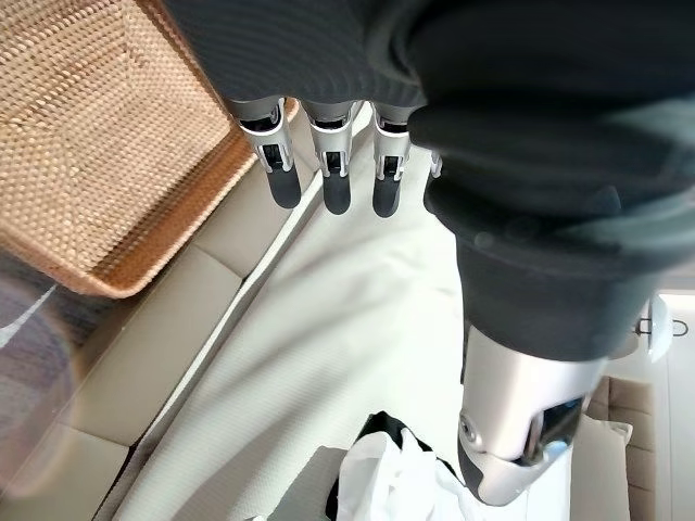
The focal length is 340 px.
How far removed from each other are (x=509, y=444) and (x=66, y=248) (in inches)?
18.09

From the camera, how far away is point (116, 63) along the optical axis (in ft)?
1.36

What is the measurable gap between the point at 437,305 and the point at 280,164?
33.6 centimetres

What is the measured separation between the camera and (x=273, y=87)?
0.08 m

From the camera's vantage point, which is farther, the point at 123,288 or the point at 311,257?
the point at 311,257

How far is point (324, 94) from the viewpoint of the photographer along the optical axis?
0.261ft

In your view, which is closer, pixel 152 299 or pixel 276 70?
pixel 276 70

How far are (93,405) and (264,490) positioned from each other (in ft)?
0.60

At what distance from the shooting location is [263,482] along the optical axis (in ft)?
0.99

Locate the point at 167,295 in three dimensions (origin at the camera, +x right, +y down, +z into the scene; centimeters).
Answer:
(-21.0, 1.8, 37.7)

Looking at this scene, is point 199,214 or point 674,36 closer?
point 674,36

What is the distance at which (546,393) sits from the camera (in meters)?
0.07

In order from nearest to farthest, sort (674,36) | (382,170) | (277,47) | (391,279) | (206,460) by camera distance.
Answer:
(674,36), (277,47), (382,170), (206,460), (391,279)

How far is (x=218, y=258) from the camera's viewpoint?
41.8 centimetres

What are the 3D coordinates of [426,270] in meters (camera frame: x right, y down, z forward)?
(0.091, -0.012, 0.440)

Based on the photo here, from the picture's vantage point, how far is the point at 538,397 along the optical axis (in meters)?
0.07

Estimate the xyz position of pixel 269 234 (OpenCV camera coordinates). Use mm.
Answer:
(-118, -61, 459)

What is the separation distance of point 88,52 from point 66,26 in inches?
1.18

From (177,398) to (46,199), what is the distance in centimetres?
25.6

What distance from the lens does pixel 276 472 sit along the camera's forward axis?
1.002 feet

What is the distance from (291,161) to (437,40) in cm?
10.9

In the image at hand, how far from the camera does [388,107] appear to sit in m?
0.12

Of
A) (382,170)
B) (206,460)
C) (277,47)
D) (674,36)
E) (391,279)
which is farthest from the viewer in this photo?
(391,279)
